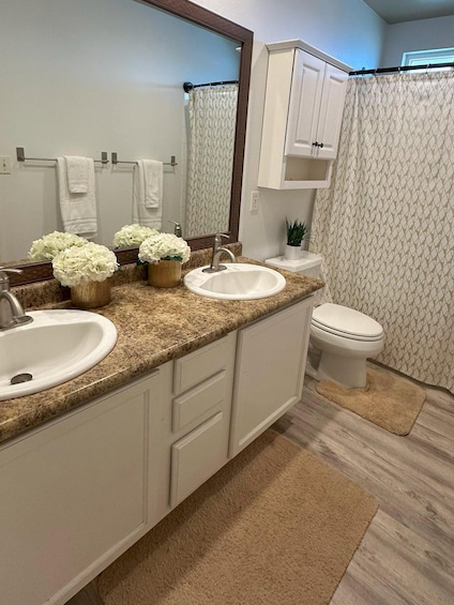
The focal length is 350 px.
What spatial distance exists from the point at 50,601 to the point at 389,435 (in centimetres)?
159

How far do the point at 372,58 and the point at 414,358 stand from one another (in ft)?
7.27

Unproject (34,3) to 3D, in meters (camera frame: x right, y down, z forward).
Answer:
(-0.59, -0.92, 0.97)

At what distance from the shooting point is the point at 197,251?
1720mm

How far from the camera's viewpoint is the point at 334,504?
5.25 ft

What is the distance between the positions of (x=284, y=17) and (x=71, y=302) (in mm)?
1754

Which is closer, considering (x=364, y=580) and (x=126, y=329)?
(x=126, y=329)

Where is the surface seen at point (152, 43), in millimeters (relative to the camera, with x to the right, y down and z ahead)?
(-291, -1017, 1244)

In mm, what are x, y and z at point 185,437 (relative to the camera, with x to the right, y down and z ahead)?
(-137, 443, 1296)

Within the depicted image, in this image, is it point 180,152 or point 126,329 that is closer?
point 126,329

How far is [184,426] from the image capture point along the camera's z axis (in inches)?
49.7

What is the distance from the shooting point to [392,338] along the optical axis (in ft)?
7.94

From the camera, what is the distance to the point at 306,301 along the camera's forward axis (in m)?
1.65

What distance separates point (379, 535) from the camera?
1.50 meters

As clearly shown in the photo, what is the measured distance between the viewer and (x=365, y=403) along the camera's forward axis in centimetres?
216

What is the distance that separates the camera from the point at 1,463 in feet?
2.70

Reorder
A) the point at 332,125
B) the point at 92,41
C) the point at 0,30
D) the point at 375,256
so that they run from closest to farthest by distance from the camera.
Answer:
1. the point at 0,30
2. the point at 92,41
3. the point at 332,125
4. the point at 375,256

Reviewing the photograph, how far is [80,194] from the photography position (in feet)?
4.12

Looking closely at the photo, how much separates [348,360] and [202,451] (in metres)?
1.19

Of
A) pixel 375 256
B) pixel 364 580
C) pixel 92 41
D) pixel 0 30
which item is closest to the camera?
pixel 0 30

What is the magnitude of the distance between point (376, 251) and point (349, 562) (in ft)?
5.48

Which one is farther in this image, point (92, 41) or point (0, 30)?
point (92, 41)

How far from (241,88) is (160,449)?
1.57 metres
